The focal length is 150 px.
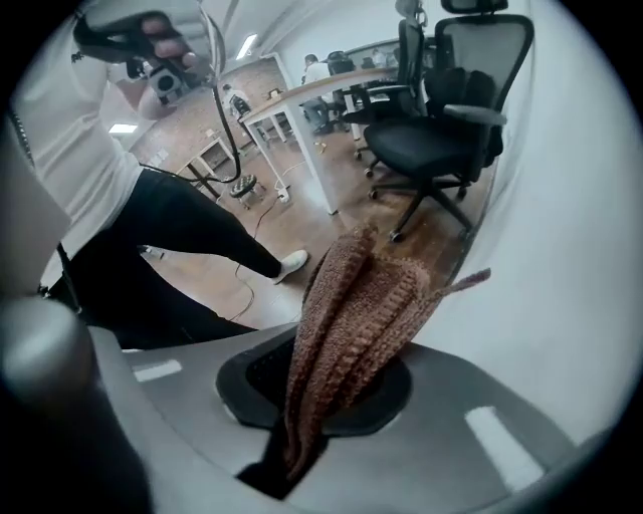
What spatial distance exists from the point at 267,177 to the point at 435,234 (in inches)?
67.75

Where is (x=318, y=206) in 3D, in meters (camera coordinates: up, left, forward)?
(0.340, 0.017, 1.067)

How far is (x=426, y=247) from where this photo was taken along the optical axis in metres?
0.678

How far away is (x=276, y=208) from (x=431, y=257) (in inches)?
45.56

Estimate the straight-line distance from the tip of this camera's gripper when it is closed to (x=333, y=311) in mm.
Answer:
46

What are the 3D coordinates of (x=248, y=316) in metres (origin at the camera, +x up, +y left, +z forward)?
(-0.390, 0.447, 0.843)

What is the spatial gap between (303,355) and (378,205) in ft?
3.209

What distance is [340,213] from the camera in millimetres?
972

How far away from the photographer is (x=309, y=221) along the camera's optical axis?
1.026 meters

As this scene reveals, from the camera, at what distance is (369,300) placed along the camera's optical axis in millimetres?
68

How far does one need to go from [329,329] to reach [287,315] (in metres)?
0.785

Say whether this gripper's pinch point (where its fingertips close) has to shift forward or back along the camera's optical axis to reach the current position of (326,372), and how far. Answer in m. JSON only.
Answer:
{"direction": "back", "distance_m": 0.045}

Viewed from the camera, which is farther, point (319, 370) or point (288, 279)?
point (288, 279)

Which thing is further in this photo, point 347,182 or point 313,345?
point 347,182

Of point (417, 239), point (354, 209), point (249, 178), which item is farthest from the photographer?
point (249, 178)

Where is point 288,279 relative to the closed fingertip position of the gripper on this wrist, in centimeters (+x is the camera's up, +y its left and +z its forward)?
(-10.2, 18.5, 76.9)

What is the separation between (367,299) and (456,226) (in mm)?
943

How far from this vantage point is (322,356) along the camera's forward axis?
66mm

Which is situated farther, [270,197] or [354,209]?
[270,197]

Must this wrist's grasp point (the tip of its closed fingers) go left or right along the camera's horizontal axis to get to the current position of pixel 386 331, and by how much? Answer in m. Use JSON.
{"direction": "right", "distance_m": 0.035}

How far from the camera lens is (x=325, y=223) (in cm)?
97.4

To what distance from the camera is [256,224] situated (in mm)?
1221

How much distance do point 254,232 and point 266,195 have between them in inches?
18.17

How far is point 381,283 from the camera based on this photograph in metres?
0.070

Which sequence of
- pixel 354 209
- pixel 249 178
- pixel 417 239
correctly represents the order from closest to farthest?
pixel 417 239 < pixel 354 209 < pixel 249 178

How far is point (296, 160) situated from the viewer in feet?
5.190

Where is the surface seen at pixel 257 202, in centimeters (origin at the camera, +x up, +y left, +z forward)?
(50.6, 62.9, 139.7)
